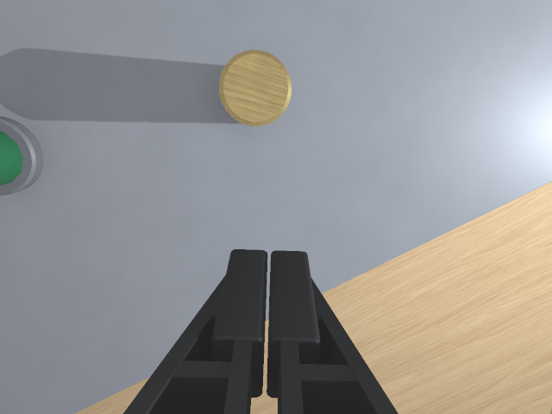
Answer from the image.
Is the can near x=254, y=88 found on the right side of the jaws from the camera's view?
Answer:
No.
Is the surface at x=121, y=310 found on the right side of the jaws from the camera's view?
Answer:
No.
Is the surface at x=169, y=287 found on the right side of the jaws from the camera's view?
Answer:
No.
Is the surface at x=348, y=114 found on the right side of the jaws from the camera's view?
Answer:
Yes.
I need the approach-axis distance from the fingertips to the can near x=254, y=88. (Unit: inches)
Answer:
9.6 inches.
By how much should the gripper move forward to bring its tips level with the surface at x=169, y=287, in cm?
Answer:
30.2 centimetres.
